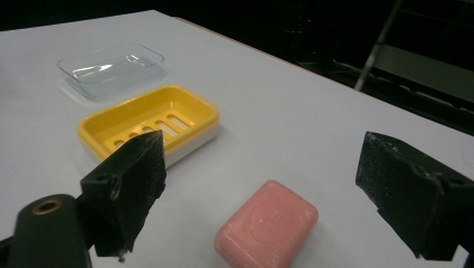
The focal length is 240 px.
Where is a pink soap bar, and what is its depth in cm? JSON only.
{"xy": [261, 237], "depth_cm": 17.3}
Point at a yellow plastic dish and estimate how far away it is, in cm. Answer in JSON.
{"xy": [168, 108], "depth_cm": 30.9}
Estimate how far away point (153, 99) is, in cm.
29.6
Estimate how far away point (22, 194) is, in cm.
21.2
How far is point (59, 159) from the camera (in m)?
0.25
